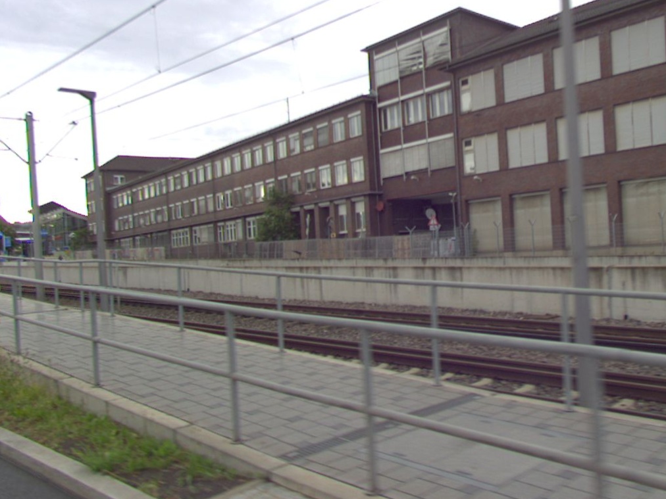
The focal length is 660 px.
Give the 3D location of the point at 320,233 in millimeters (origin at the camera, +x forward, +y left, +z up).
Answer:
(62424, 1071, 1477)

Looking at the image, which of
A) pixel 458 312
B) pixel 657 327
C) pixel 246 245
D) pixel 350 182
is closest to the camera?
pixel 657 327

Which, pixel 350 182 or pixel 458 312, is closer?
pixel 458 312

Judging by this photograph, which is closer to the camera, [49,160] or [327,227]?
[49,160]

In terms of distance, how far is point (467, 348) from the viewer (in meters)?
11.0

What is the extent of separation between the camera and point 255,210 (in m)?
73.9

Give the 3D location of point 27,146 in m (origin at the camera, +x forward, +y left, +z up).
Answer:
(28.49, 12.16, 4.04)

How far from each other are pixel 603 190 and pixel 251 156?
44509 millimetres

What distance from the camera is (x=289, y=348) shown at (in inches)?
471

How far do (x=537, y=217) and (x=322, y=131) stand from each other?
25822 millimetres

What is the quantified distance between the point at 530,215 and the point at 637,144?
8.74m

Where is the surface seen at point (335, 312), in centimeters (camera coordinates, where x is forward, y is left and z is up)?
(1734, -12, -160)

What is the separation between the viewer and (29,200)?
2865cm

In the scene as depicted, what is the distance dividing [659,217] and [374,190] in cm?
2576

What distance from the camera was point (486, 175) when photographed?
148ft

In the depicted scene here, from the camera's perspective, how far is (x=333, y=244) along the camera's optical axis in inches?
2134

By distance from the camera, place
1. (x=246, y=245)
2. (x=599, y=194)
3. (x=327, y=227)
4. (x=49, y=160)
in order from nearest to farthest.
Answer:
(x=49, y=160) → (x=599, y=194) → (x=327, y=227) → (x=246, y=245)

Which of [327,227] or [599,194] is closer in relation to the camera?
[599,194]

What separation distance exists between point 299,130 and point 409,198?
55.3 ft

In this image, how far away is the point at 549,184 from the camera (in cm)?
4076

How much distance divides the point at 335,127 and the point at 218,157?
2462 cm

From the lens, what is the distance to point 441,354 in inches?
420

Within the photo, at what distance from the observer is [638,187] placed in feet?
119
